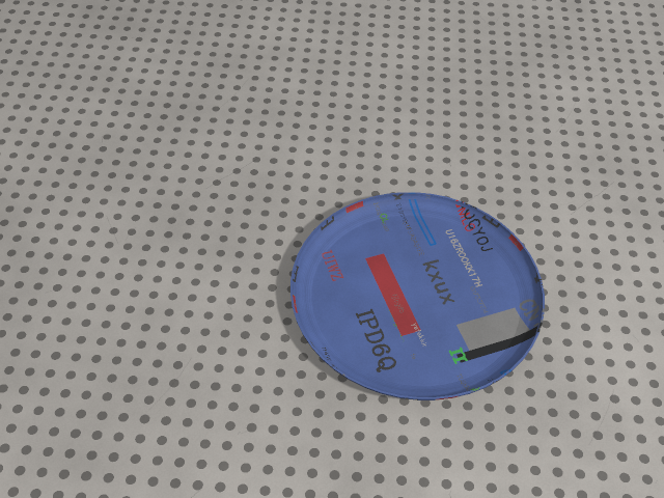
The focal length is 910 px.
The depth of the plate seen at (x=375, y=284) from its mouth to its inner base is 0.8 cm.
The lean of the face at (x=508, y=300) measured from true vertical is 90°.
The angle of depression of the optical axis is 52°.
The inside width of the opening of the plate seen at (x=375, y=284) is 14.2 cm.
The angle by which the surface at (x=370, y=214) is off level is 23°.
